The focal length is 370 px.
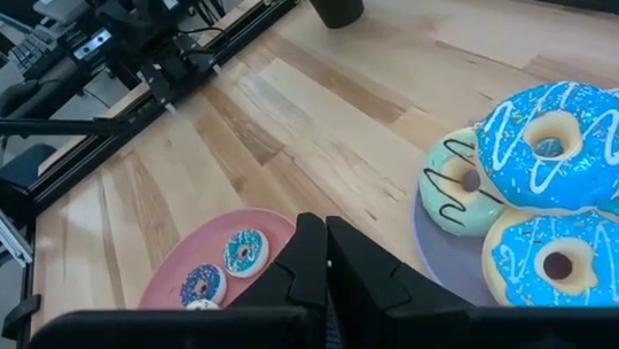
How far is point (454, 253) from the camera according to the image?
11.50 inches

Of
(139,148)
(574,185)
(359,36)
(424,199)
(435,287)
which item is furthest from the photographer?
(139,148)

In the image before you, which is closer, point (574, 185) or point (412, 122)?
point (574, 185)

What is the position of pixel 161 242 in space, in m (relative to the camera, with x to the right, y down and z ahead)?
(-0.185, 0.085, 0.454)

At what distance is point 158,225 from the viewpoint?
0.475 m

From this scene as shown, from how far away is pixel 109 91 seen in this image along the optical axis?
0.885 m

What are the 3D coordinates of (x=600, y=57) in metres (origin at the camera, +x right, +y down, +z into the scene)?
(0.267, -0.107, 0.353)

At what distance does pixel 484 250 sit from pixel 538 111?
0.094m

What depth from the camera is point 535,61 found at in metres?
0.381

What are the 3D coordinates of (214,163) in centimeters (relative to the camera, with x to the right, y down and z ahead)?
(-13.0, -1.5, 50.1)

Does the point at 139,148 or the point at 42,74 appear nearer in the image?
the point at 139,148

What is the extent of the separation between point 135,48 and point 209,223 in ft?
0.759

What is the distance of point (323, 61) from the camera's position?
538mm

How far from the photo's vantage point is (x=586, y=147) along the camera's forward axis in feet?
0.704

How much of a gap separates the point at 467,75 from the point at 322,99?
172 mm

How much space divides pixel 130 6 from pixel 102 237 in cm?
31.3

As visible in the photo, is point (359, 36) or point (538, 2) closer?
point (538, 2)

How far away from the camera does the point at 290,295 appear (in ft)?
0.204

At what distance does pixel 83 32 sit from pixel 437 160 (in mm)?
422

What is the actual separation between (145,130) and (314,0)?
0.365 metres

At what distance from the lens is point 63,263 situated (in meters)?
0.514

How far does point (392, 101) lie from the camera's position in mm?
431

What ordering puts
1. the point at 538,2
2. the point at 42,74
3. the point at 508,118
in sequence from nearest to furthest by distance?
1. the point at 508,118
2. the point at 538,2
3. the point at 42,74
